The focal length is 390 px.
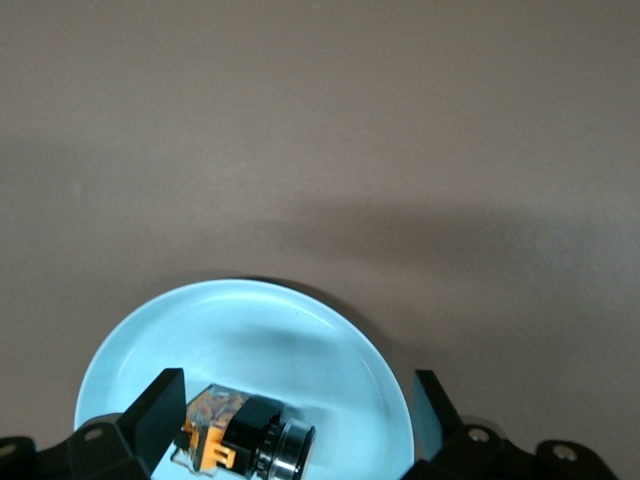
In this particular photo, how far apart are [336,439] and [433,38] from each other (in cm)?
22.1

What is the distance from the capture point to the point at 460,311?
210 mm

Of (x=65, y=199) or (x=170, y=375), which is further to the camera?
(x=65, y=199)

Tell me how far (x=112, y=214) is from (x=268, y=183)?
0.303 ft

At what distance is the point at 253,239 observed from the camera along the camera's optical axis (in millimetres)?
215

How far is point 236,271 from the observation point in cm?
21.8

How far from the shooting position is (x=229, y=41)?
0.682 feet

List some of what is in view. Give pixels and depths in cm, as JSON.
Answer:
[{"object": "orange switch", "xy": [244, 444], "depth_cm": 18.8}, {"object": "light blue plate", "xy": [250, 324], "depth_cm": 21.2}]

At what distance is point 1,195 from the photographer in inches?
8.83

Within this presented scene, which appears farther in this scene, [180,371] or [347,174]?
[347,174]

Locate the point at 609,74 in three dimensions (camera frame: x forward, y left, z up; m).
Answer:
(0.195, -0.145, 0.086)

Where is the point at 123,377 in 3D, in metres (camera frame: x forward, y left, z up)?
(0.220, 0.114, -0.076)

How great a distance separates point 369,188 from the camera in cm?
20.8

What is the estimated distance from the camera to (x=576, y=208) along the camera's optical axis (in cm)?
20.1

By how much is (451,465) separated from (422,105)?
0.170 m

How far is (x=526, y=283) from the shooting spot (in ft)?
0.676

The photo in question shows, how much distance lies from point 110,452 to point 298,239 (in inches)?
5.32

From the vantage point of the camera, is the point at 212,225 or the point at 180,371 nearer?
the point at 180,371
